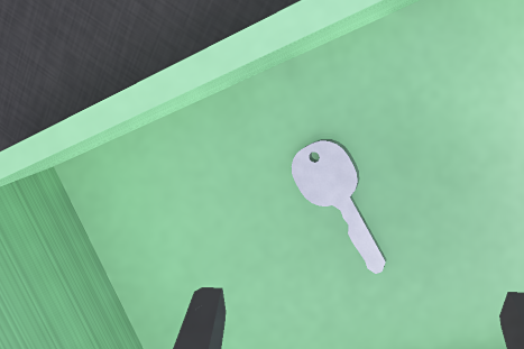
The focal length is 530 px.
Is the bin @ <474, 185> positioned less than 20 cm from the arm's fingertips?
Yes

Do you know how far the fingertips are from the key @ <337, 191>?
Approximately 9.0 cm

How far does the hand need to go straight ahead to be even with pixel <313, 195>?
Approximately 8.2 cm

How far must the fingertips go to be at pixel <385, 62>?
Approximately 9.5 cm

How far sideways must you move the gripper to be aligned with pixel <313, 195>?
1.0 cm to the left

